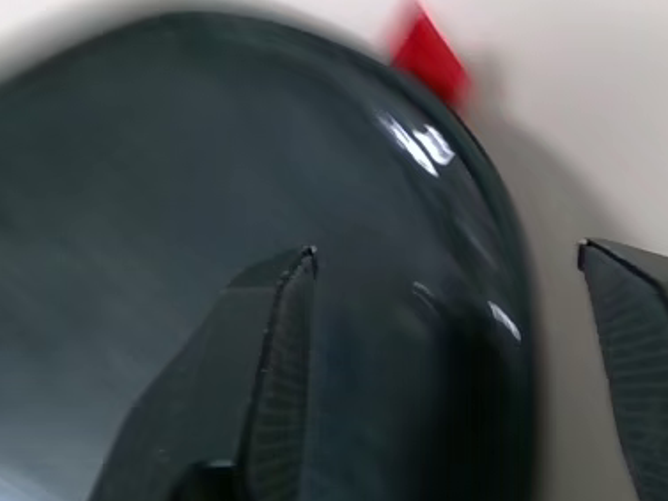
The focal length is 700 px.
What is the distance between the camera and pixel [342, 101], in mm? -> 152 mm
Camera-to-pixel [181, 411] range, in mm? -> 68 mm
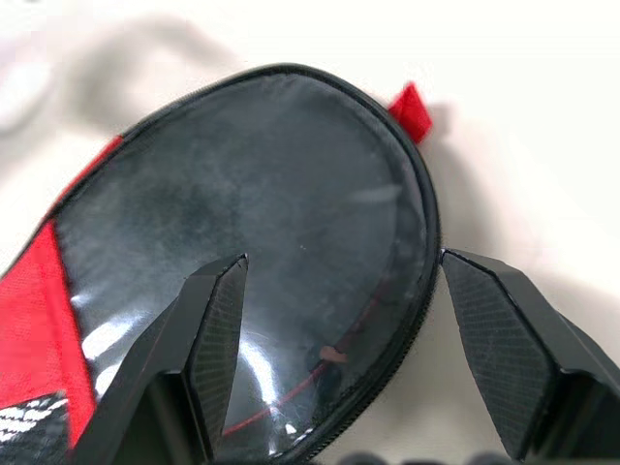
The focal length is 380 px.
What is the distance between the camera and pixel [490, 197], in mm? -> 148 mm
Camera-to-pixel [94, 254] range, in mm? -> 172 mm
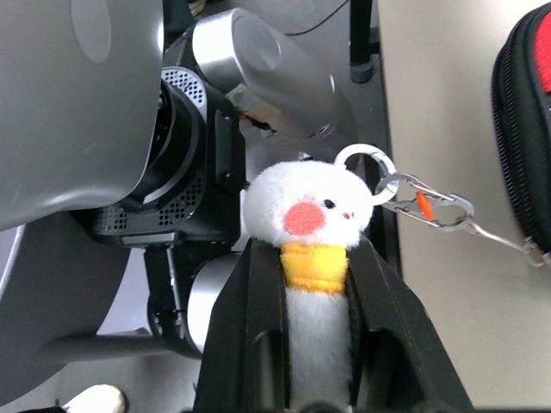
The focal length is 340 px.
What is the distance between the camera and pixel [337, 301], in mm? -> 68 mm
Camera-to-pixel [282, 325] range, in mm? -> 60 mm
